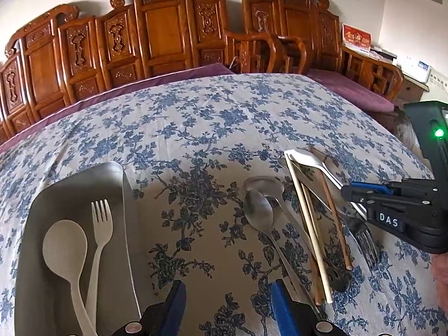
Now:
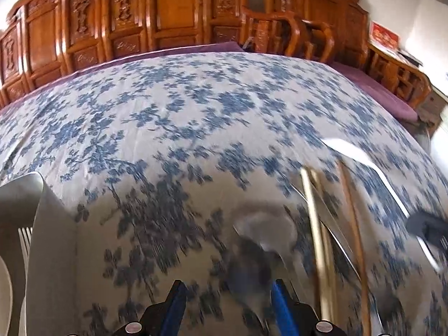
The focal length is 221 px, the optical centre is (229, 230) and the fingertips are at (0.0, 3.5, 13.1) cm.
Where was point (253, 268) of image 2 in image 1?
[261, 210]
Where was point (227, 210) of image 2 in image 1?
[239, 182]
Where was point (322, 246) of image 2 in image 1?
[304, 199]
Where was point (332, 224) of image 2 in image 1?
[310, 184]
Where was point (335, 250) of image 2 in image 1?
[314, 200]
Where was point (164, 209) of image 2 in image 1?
[199, 185]
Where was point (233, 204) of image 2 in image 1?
[243, 178]
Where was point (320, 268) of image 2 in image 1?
[304, 212]
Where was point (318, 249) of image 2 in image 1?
[301, 201]
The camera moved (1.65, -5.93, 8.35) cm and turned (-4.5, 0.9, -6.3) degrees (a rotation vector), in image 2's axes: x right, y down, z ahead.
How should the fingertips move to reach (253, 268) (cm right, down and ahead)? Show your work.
In image 1: (261, 210)
Lens distortion: small
With the camera's turn undone = (261, 210) rotated by (4.5, -0.9, 6.3) degrees = (261, 196)
Disparity in y = 196 − 268 = -72 px
Pixels from centre = 196 − 230 = -34 px
Depth = (focal length × move down − pixels from centre × move ahead) ÷ disparity = (221 × (-5.93) − (-34) × 8.35) ÷ (-72) = (-1310.53 − (-283.9)) ÷ (-72) = -1026.63 ÷ (-72) = 14.3 cm
Right of the camera = (x − centre x) × depth ÷ focal length = (253 − 229) × 14.3 ÷ 221 = 1.6 cm
Down from the camera = (y − centre y) × depth ÷ focal length = (268 − 230) × 14.3 ÷ 221 = 2.5 cm
Offset = (right, down, depth) − fingertips = (1.6, 2.5, 14.3) − (0.0, 3.5, 13.1) = (1.6, -1.0, 1.2) cm
Between the fingers? maybe
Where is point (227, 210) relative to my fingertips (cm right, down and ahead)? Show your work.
In image 1: (239, 182)
Lens distortion: small
With the camera's turn undone = (239, 182) rotated by (4.5, -0.9, 6.3) degrees = (242, 165)
Disparity in y = 165 − 210 = -45 px
Pixels from centre = 165 − 230 = -65 px
Depth = (focal length × move down − pixels from centre × move ahead) ÷ disparity = (221 × (-5.93) − (-65) × 8.35) ÷ (-45) = (-1310.53 − (-542.75)) ÷ (-45) = -767.78 ÷ (-45) = 17.1 cm
Right of the camera = (x − centre x) × depth ÷ focal length = (227 − 229) × 17.1 ÷ 221 = -0.2 cm
Down from the camera = (y − centre y) × depth ÷ focal length = (210 − 230) × 17.1 ÷ 221 = -1.5 cm
Offset = (right, down, depth) − fingertips = (-0.2, -1.5, 17.1) − (0.0, 3.5, 13.1) = (-0.2, -5.0, 4.0) cm
Between the fingers? no
